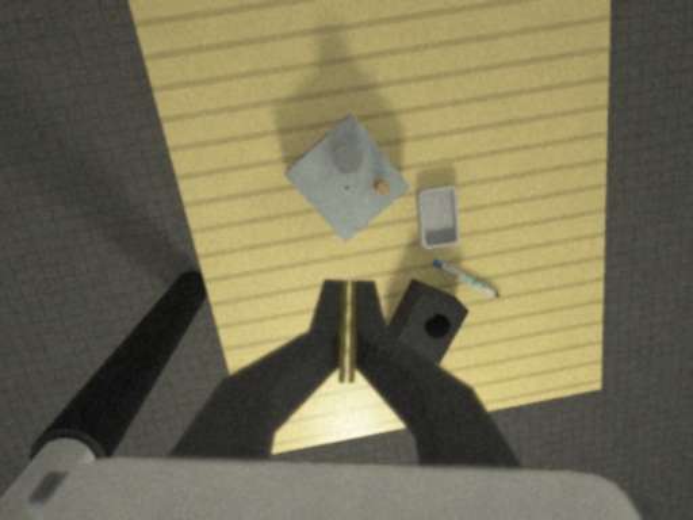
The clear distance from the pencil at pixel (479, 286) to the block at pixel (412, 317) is 2.2 centimetres.
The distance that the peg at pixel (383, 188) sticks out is 2.8 centimetres.
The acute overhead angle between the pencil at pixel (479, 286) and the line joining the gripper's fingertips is 27°.
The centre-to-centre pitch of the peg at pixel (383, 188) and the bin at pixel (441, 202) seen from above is 8.9 centimetres.
